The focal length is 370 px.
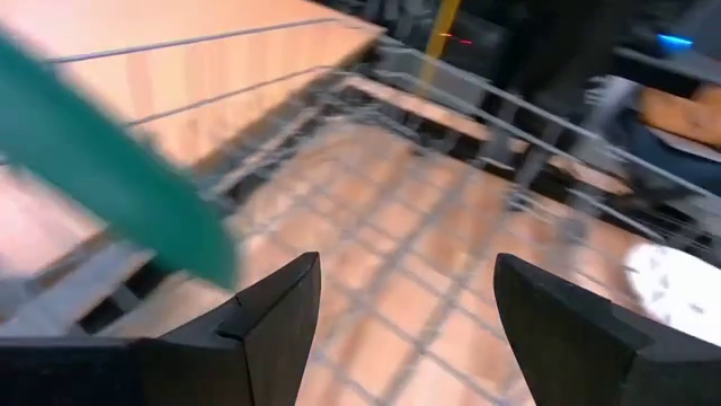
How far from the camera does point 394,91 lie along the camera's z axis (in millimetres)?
775

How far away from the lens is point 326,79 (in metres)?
0.746

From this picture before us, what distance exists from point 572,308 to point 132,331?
0.351 metres

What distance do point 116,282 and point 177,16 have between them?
728 millimetres

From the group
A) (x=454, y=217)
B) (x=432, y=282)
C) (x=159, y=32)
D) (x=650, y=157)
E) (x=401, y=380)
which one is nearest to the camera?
(x=401, y=380)

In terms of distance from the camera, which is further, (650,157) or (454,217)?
(650,157)

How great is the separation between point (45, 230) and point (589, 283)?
2.098ft

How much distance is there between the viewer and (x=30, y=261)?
0.325 metres

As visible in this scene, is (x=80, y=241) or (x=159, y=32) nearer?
(x=80, y=241)

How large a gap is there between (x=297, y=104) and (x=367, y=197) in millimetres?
254

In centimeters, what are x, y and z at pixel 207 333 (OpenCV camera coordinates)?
(-2.6, 2.1, 6.0)

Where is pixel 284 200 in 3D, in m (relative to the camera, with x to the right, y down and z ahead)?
(-0.103, -0.008, 0.474)

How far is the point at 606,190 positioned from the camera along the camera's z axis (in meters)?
0.648

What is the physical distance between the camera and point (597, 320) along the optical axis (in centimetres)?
6.4

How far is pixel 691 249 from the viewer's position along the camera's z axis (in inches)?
23.33

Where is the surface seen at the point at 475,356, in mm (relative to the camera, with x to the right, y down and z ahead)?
(116, 155, 375)

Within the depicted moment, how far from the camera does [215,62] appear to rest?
27.67 inches

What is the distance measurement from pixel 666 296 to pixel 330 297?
0.475m

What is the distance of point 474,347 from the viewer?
1.253 feet

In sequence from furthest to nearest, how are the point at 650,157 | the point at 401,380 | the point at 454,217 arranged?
the point at 650,157 > the point at 454,217 > the point at 401,380

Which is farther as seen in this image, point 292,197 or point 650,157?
point 650,157

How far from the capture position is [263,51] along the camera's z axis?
2.595ft

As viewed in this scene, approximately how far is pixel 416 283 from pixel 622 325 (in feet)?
1.220
